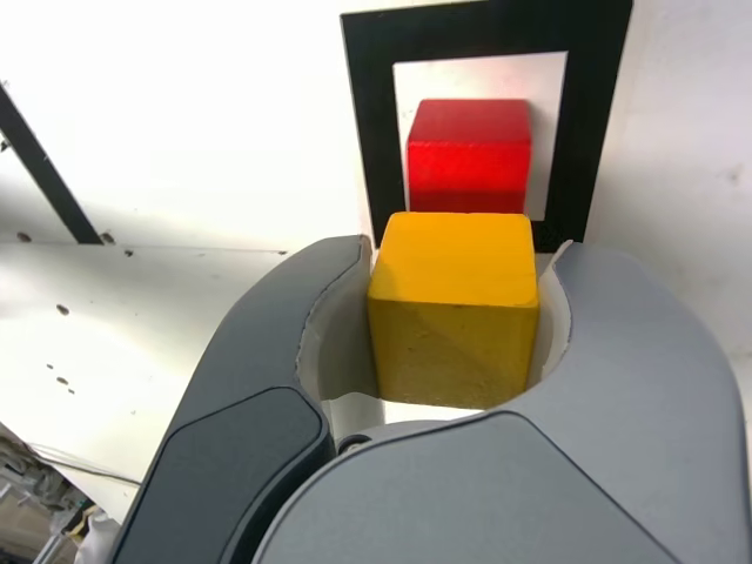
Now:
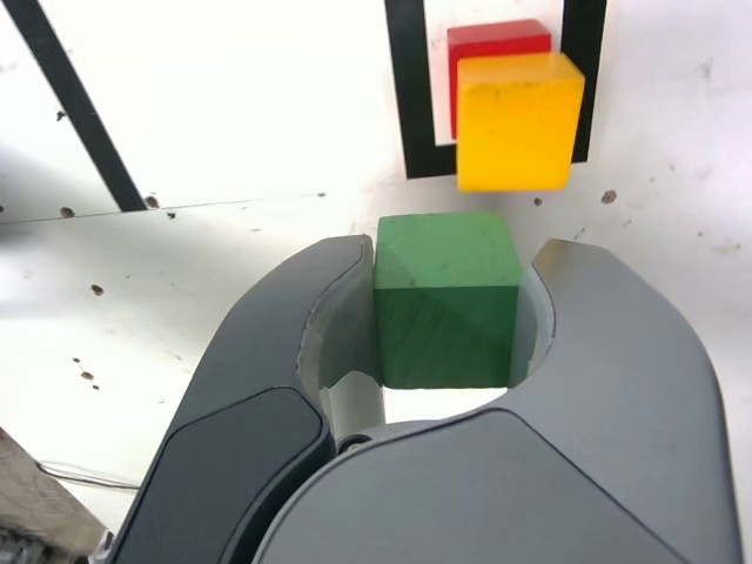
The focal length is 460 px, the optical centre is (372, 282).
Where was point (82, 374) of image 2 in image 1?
[57, 379]
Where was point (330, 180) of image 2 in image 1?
[290, 238]
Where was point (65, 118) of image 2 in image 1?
[9, 148]
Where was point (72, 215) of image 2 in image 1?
[29, 241]
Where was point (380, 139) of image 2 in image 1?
[344, 205]
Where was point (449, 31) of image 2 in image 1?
[421, 103]
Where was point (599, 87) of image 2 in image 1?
[597, 179]
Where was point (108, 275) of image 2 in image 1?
[72, 298]
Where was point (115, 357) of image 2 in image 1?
[87, 368]
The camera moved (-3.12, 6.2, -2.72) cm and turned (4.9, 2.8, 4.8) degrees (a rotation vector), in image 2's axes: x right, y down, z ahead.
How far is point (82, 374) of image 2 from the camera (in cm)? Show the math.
Same point in image 1: (57, 379)
Lens distortion: small
Without the rotation = (57, 379) rotated by (-4.9, -2.8, -4.8) degrees = (26, 454)
Parallax in y = 454 - 374 = 80 px
Pixels from centre = 454 - 282 = 172 px
Depth = (focal length × move down - pixels from centre × move ahead) / parallax = (460 × 6.2 - 172 × (-2.72)) / 80 = (2852 - (-467.84)) / 80 = 3319.84 / 80 = 41.5 cm
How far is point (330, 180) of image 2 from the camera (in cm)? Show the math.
Same point in image 1: (290, 238)
Lens distortion: small
Without the rotation = (290, 238) rotated by (-4.9, -2.8, -4.8) degrees = (265, 285)
Parallax in y = 285 - 180 = 105 px
Pixels from centre = 285 - 282 = 3 px
Depth = (focal length × move down - pixels from centre × move ahead) / parallax = (460 × 6.2 - 3 × (-2.72)) / 105 = (2852 - (-8.16)) / 105 = 2860.16 / 105 = 27.2 cm
